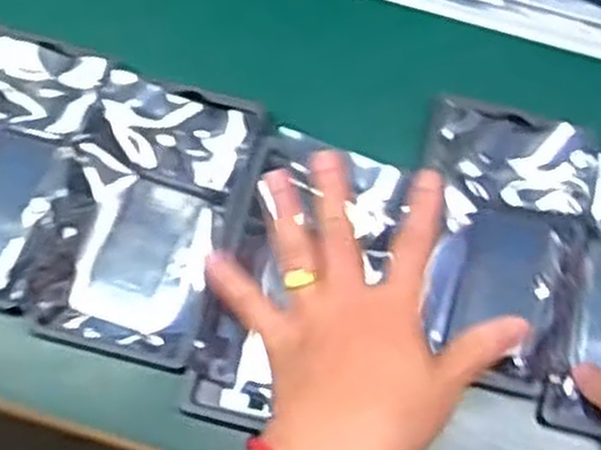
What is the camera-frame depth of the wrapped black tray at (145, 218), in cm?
52.0
